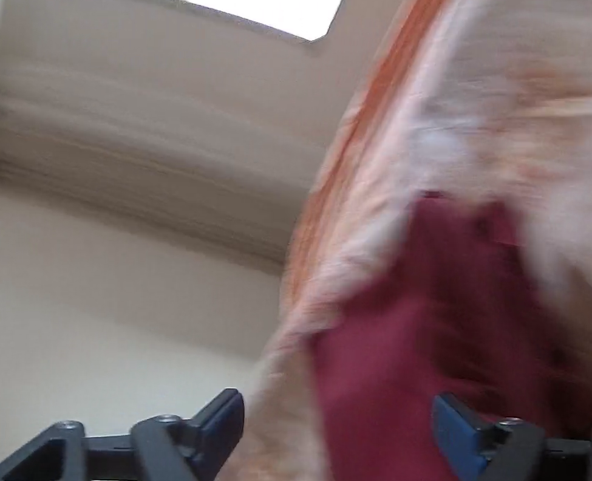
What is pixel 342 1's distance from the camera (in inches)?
85.18

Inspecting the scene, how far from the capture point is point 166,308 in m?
2.276

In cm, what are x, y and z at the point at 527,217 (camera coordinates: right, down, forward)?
(12.1, -1.5, 21.7)

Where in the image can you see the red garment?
(423, 359)

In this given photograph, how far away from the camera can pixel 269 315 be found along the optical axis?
2482 mm

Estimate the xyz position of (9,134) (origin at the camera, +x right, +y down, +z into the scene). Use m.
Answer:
(-1.872, -0.738, 2.481)

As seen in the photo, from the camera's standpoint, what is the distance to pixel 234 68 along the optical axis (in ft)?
7.865

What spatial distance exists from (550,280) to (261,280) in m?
2.546

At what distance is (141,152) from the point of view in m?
2.513

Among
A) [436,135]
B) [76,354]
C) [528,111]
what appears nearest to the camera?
[528,111]

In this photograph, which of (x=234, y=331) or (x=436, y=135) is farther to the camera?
(x=234, y=331)

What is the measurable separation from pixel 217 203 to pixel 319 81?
92.7 cm

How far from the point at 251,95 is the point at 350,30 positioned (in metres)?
0.656

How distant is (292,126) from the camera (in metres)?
2.539

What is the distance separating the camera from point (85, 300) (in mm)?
2125

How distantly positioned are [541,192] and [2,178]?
3247mm

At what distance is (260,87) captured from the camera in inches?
96.49

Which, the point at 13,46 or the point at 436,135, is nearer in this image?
the point at 436,135
